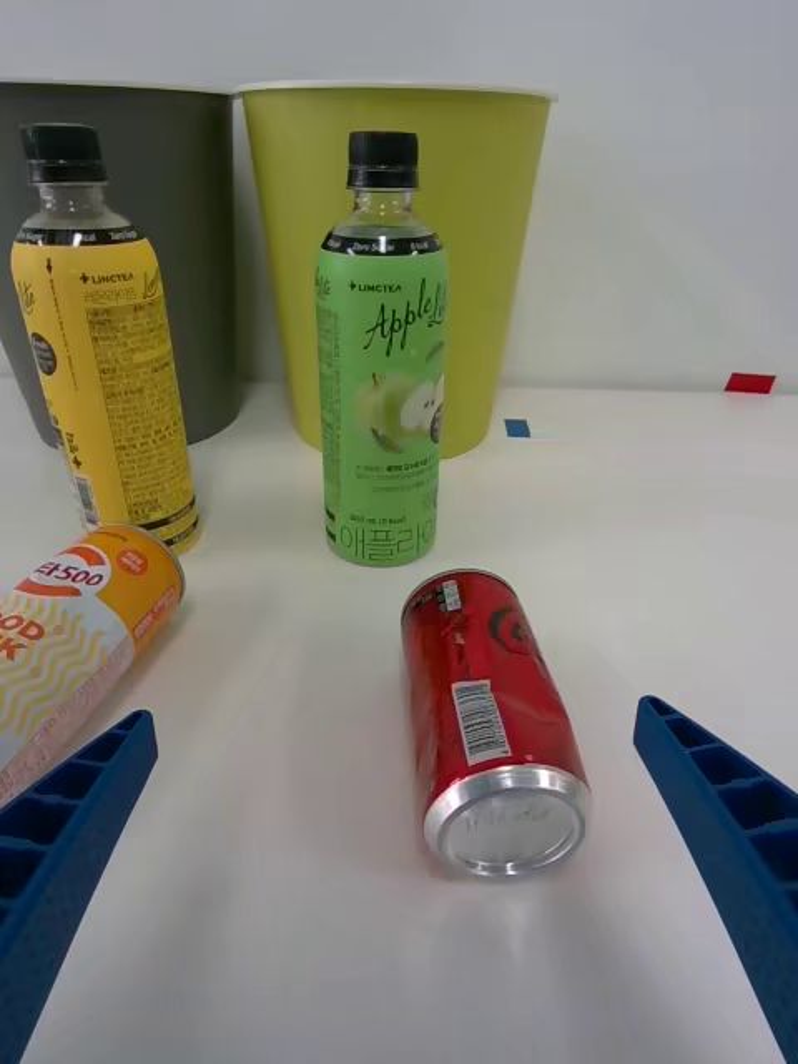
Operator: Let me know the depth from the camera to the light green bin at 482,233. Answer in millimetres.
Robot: about 400 mm
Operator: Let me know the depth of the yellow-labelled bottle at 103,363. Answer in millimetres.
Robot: about 295 mm
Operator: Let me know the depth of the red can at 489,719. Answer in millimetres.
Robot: about 193 mm
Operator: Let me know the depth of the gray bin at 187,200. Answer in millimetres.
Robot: about 405 mm
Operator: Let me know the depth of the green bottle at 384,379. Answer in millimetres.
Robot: about 303 mm
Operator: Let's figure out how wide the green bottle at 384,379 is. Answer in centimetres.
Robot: about 6.1 cm
